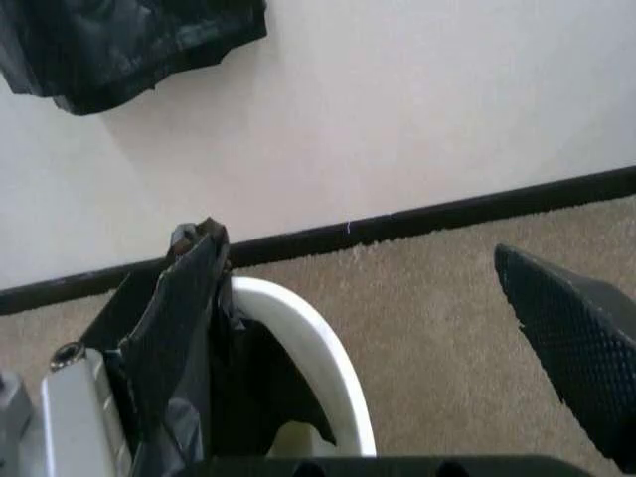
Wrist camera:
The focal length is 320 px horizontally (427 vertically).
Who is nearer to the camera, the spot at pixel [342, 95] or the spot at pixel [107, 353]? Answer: the spot at pixel [107, 353]
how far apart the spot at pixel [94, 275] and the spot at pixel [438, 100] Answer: approximately 0.702 m
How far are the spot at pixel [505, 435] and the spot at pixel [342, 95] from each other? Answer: approximately 0.431 m
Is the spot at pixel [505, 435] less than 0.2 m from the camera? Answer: no
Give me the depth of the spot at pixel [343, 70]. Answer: approximately 0.438 m
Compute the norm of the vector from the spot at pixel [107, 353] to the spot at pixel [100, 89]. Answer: approximately 0.329 m
